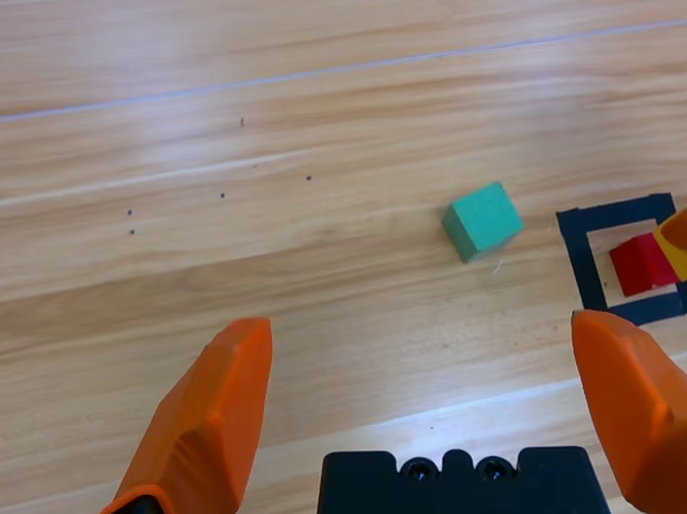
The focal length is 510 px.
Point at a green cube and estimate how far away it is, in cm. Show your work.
Location: (483, 220)
Endpoints: (452, 239), (512, 205)
Size in pixels = √((512 - 452)² + (239 - 205)²) = 69 px
Physical size ≈ 5.1 cm
Depth = focal length × physical size / size in pixels = 510 × 5.1 / 69 = 37.7 cm
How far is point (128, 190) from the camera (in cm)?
38.3
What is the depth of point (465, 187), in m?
0.407
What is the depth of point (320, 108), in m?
0.408
